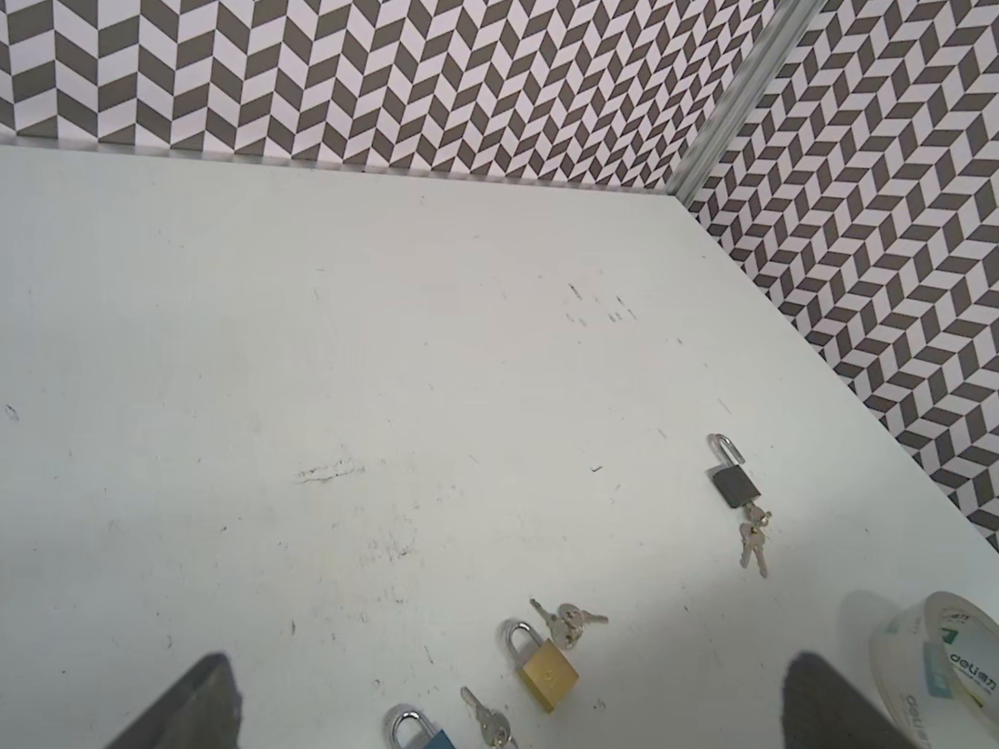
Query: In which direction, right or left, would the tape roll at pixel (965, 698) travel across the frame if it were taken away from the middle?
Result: right
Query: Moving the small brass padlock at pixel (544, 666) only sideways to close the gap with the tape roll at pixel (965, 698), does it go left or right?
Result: right
